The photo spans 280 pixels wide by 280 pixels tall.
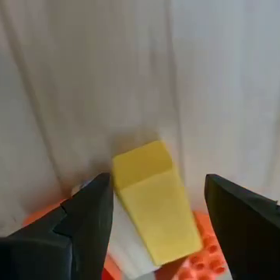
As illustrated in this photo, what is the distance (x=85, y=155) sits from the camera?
0.14 meters

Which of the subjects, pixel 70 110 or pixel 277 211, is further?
pixel 70 110

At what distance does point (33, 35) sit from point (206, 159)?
0.12 meters

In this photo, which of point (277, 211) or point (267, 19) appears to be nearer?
point (277, 211)

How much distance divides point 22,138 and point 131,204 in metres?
0.07

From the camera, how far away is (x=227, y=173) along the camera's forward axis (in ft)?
0.55

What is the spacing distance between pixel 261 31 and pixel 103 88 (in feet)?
0.28

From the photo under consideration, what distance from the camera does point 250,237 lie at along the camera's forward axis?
7.4 centimetres

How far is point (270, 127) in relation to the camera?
157 mm

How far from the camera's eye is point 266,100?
14.8 centimetres

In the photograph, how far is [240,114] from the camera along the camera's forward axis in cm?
14.9

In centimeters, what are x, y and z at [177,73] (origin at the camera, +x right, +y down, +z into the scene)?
(2.0, -3.4, 13.2)

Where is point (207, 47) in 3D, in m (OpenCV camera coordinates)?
(0.034, -0.047, 0.128)

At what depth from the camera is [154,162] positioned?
12.8 cm

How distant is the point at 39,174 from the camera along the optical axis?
0.467 ft

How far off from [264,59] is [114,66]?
0.08 meters

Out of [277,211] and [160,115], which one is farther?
[160,115]

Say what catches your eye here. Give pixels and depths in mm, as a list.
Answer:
- orange block (205, 260): 167 mm
- yellow block (150, 198): 125 mm
